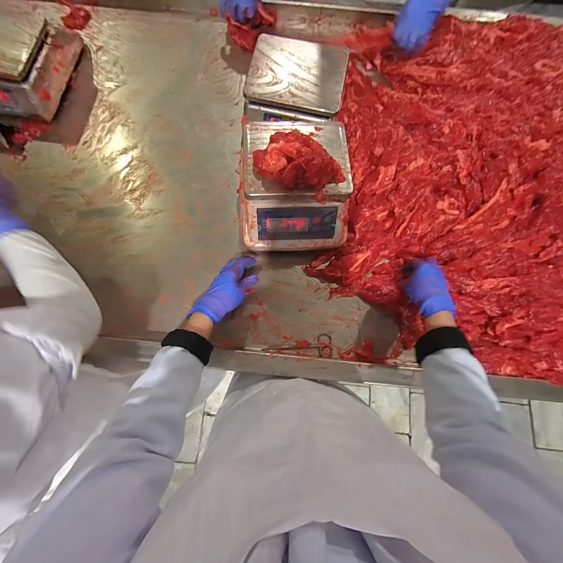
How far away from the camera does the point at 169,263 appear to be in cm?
61.0

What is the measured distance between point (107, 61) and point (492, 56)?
41.40 inches

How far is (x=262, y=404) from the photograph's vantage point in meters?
0.364

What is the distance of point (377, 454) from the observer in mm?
239

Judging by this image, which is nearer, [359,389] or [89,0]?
[89,0]

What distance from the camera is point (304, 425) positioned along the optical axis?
0.288 metres

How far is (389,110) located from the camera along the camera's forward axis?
684 mm

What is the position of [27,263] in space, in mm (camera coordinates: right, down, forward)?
(-363, -25, 375)

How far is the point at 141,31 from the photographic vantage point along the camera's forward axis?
0.763 meters

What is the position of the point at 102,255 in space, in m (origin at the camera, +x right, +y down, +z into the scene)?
(-0.414, -0.059, 0.607)

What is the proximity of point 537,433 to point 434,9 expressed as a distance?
176.7cm

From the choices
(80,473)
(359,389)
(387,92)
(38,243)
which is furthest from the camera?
(359,389)

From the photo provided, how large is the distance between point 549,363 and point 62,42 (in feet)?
4.447

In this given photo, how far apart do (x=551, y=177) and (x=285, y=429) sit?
71.7 centimetres

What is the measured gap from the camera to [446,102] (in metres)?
0.649

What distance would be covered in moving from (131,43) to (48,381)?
3.058 ft

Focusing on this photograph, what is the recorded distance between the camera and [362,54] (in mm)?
755

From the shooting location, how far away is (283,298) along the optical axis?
599 millimetres

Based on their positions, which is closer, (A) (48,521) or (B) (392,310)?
(A) (48,521)

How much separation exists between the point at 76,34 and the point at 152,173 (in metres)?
0.453

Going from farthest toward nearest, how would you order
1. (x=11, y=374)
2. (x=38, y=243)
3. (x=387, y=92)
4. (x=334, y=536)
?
(x=387, y=92)
(x=38, y=243)
(x=11, y=374)
(x=334, y=536)

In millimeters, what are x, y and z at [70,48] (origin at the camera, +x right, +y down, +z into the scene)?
(-562, -618, 695)

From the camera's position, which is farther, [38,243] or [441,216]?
[441,216]
